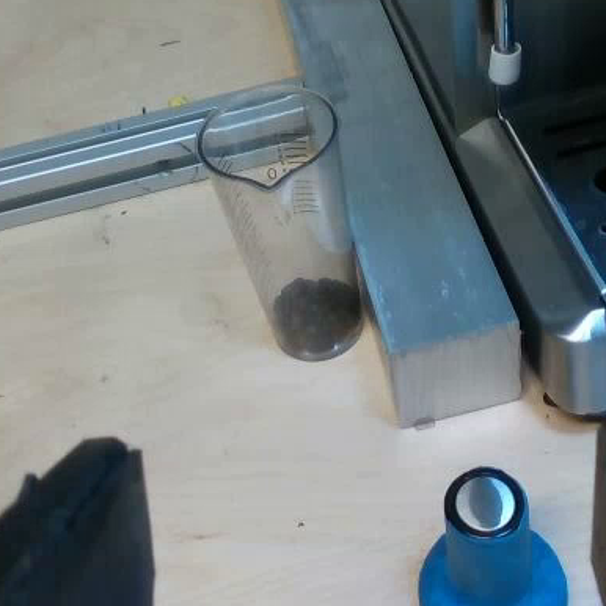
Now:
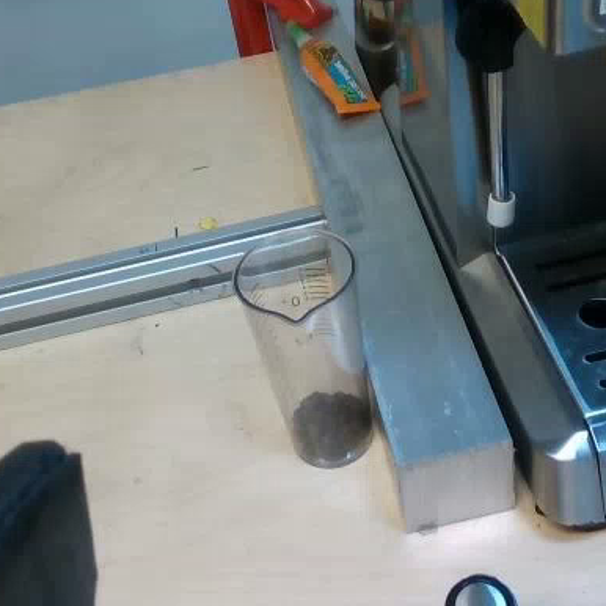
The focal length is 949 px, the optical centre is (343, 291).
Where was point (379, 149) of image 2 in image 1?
[366, 11]
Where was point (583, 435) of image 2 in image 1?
[599, 313]
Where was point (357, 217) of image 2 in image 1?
[341, 84]
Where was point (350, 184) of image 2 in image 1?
[334, 49]
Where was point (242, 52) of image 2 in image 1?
out of view
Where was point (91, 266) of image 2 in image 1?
[49, 146]
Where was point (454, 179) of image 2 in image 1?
[451, 30]
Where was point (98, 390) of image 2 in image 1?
[59, 283]
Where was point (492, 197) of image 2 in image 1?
[494, 49]
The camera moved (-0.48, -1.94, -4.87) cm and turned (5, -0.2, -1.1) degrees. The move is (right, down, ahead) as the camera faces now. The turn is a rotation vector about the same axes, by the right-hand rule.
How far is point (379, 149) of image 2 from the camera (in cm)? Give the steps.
Match in image 1: (366, 11)
Lens distortion: small
Corrected for the turn = (366, 11) rotated by (-5, 0.2, 1.1) degrees = (373, 99)
Shift in y = 99 − 149 = -50 px
Pixels from centre = 99 − 291 = -192 px
Depth = (focal length × move down − pixels from centre × move ahead) ÷ shift = (949 × (-1.94) − (-192) × (-4.87)) ÷ (-50) = (-1841.06 − 935.04) ÷ (-50) = -2776.1 ÷ (-50) = 55.5 cm
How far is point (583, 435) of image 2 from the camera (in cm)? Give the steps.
Match in image 1: (599, 313)
Lens distortion: small
Corrected for the turn = (599, 313) rotated by (-5, 0.2, 1.1) degrees = (603, 401)
Shift in y = 401 − 435 = -34 px
Pixels from centre = 401 − 291 = 110 px
Depth = (focal length × move down − pixels from centre × move ahead) ÷ shift = (949 × (-1.94) − 110 × (-4.87)) ÷ (-34) = (-1841.06 − (-535.7)) ÷ (-34) = -1305.36 ÷ (-34) = 38.4 cm
